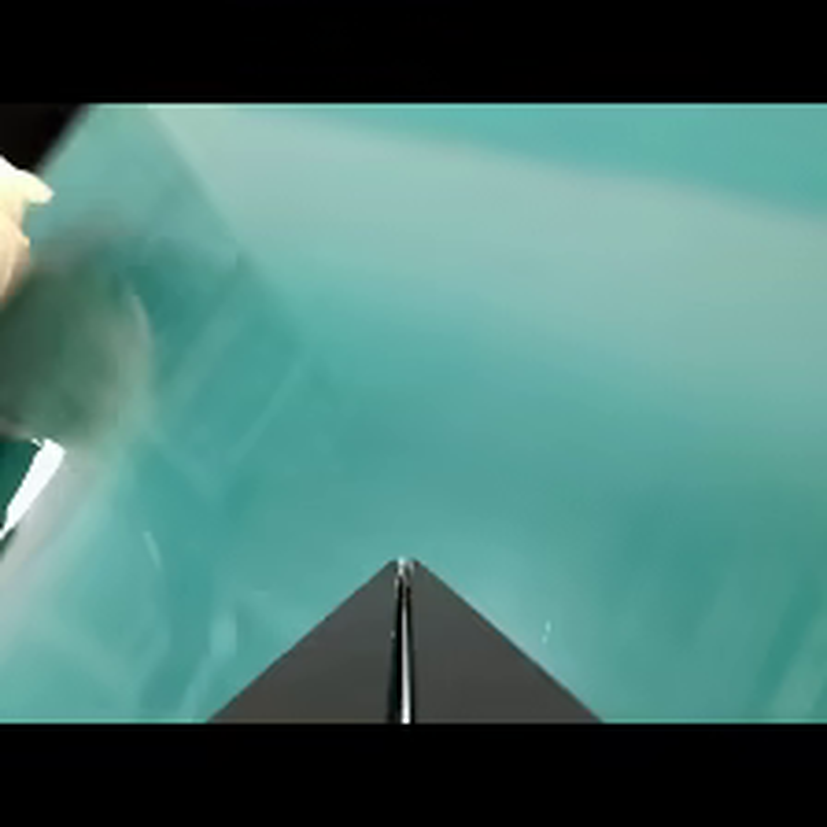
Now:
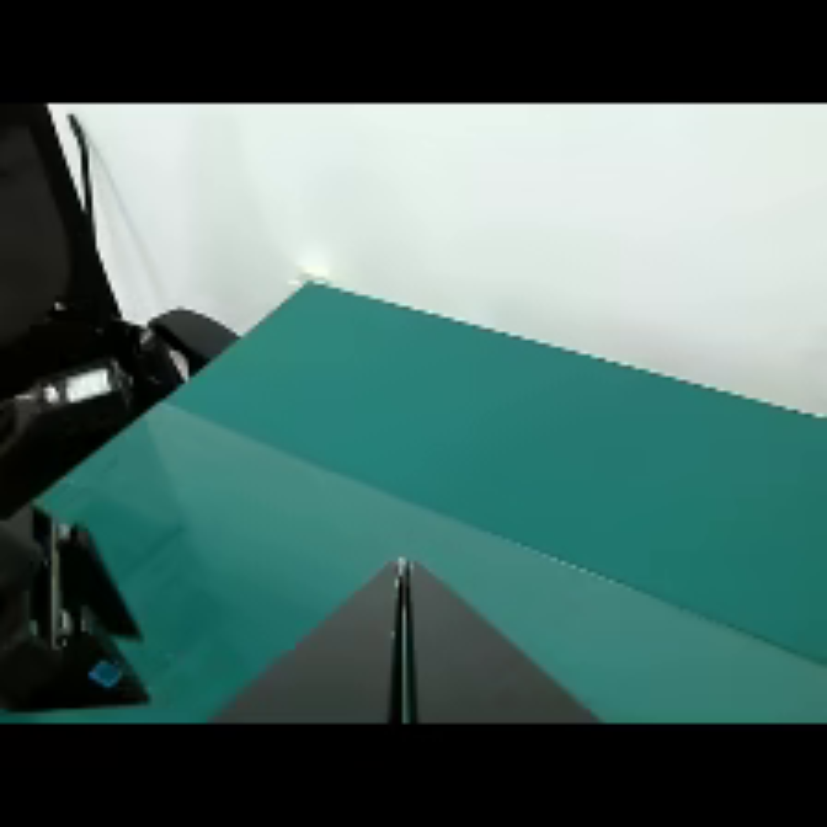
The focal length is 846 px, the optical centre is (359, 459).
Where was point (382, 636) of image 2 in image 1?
on the gripper
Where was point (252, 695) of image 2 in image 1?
on the gripper
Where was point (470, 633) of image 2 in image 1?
on the gripper
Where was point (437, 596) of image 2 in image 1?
on the gripper
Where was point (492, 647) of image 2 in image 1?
on the gripper
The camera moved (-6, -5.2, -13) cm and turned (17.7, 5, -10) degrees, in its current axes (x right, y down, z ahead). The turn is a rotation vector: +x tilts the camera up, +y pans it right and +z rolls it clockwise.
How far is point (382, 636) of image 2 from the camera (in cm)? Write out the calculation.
Same point in image 1: it moves with the camera, so can't triangulate
Estimated depth ≈ 12.9 cm
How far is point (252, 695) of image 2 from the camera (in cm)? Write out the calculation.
Same point in image 1: it moves with the camera, so can't triangulate
Estimated depth ≈ 11.0 cm
